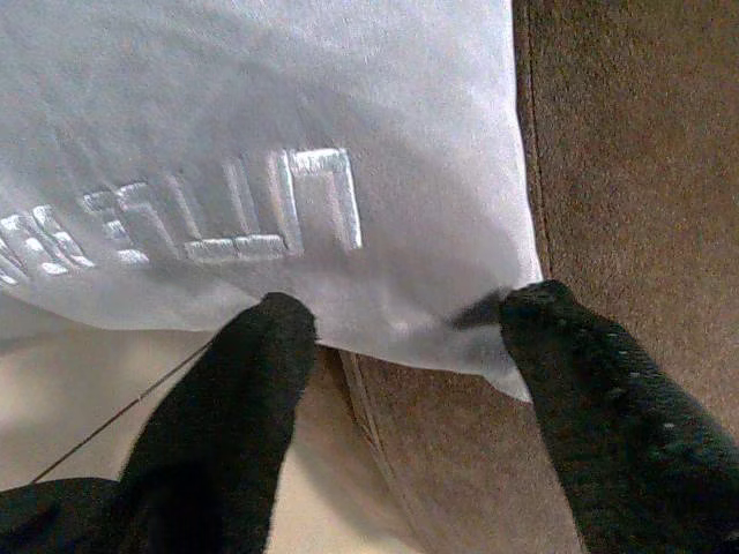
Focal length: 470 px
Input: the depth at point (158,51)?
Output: Point (158,51) has a depth from the camera of 0.097 meters.
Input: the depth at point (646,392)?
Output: Point (646,392) has a depth from the camera of 0.064 meters.
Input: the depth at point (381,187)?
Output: Point (381,187) has a depth from the camera of 0.098 meters.
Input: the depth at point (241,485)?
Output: Point (241,485) has a depth from the camera of 0.062 meters.
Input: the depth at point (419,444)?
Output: Point (419,444) has a depth from the camera of 0.267 meters.
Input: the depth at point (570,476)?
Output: Point (570,476) has a depth from the camera of 0.074 meters.
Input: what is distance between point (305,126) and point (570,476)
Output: A string stretched from point (305,126) to point (570,476) would measure 0.078 meters.
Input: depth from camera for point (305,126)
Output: The distance from the camera to point (305,126) is 0.094 meters.
